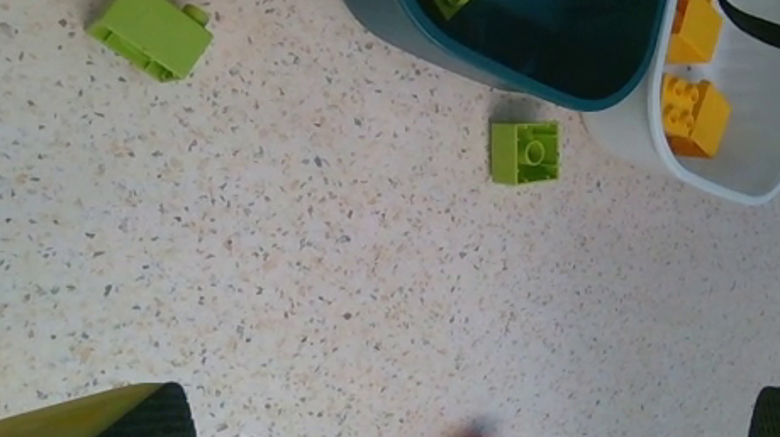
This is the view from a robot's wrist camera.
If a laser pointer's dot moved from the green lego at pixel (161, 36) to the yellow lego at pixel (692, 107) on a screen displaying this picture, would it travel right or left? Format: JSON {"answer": "right"}
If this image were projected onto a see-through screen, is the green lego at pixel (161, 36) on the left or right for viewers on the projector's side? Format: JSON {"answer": "left"}
